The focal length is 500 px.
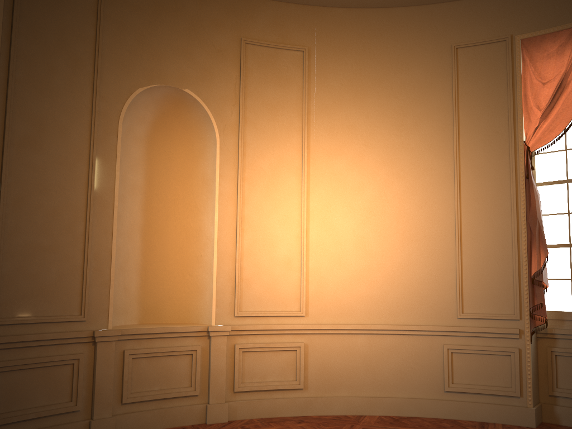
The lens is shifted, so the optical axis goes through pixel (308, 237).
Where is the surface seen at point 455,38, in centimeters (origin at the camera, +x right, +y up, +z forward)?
(153, 208, 516)

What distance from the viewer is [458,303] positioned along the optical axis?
4878 millimetres

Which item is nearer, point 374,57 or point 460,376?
point 460,376

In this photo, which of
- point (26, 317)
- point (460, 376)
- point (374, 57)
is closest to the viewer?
point (26, 317)

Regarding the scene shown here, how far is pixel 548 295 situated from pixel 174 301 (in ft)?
12.1

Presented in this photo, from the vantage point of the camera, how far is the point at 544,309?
461 centimetres

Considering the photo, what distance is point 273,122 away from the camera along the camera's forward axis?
5.10m

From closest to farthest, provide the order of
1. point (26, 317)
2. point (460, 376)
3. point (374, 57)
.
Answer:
point (26, 317), point (460, 376), point (374, 57)

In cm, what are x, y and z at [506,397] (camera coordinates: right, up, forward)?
(186, -151, 467)

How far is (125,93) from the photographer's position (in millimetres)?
4425

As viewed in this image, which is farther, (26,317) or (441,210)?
(441,210)

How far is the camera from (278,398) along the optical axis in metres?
4.85

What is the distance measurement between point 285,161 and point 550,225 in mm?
2693

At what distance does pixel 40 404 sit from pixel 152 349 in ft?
3.08

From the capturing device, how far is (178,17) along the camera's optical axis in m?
4.79

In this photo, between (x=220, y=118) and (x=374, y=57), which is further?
(x=374, y=57)

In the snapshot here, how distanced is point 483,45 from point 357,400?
3811 millimetres

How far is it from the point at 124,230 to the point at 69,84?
1.35 meters

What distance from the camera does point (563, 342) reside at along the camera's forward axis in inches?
184

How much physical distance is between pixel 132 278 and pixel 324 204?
2.03 metres

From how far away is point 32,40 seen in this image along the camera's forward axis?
3.88 meters

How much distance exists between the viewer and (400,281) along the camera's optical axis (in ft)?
16.5

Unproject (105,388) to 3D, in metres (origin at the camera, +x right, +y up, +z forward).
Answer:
(-1.68, -1.25, 4.09)
